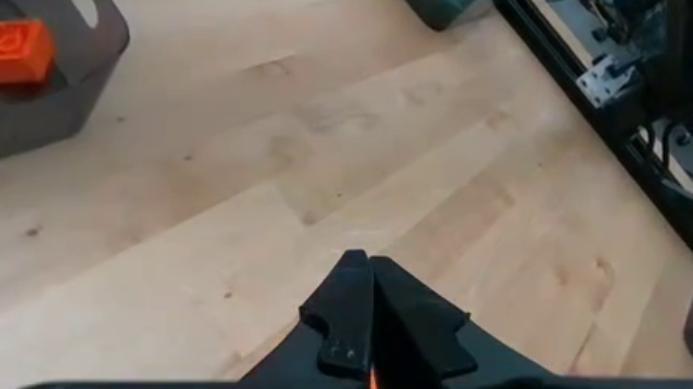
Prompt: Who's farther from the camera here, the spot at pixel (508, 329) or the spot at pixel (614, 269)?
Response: the spot at pixel (614, 269)

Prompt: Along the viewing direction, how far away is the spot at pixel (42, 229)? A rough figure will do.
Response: around 28 centimeters

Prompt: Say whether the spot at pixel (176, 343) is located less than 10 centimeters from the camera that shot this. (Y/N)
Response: N

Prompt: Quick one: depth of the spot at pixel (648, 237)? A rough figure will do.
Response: around 68 centimeters

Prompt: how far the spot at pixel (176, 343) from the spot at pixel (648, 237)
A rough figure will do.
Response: around 63 centimeters

